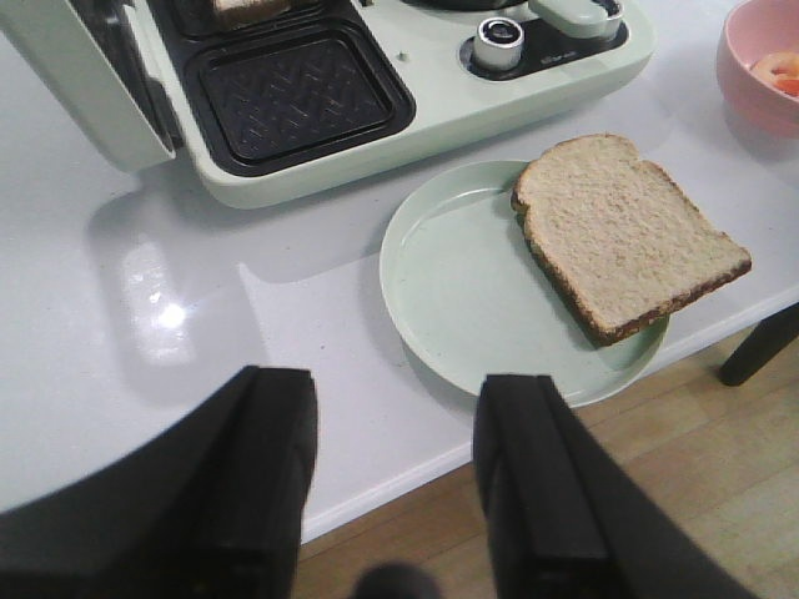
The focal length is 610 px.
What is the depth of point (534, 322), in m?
0.39
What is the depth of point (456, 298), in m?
0.40
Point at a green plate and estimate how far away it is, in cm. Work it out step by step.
Location: (472, 305)
Edges: (412, 194), (599, 399)
Size in pixels = √((599 - 412)² + (399 - 194)²) = 277 px
Real size ≈ 17.5 cm
Depth = focal length × real size / size in pixels = 610 × 17.5 / 277 = 38.5 cm
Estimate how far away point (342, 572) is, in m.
1.02
